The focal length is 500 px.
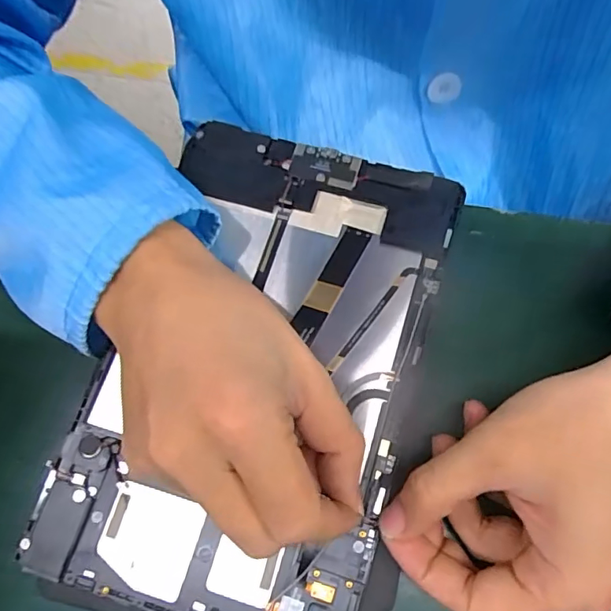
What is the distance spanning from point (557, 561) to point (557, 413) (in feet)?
0.17

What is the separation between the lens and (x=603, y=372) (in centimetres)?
18.9

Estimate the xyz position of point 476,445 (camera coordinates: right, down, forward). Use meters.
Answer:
(0.067, 0.055, 0.191)

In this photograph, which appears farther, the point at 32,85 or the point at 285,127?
the point at 285,127

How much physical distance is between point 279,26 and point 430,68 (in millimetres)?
94

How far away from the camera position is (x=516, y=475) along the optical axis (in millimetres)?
183

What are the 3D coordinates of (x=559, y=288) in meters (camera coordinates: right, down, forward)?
(0.139, -0.008, 0.275)

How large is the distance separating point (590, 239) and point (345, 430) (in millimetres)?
185

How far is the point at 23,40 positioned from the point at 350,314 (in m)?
0.23

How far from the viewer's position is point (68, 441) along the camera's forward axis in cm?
23.2

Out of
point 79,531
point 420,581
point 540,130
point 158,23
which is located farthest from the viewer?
point 158,23

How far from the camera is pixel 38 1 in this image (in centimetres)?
28.9

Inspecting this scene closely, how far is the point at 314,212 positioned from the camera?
0.27 meters

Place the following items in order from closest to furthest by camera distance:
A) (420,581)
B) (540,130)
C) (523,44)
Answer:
(420,581) < (523,44) < (540,130)

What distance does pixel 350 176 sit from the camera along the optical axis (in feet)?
0.92

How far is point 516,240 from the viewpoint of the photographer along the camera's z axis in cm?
29.2

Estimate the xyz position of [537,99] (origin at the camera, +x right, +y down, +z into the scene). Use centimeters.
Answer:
(14.0, -12.2, 31.5)

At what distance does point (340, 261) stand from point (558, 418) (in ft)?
0.42

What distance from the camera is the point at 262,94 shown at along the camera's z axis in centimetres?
28.4

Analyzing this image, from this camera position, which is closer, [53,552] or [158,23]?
[53,552]

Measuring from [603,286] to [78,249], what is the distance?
25.9 centimetres

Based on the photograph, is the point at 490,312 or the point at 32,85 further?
the point at 490,312

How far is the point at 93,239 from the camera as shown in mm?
211
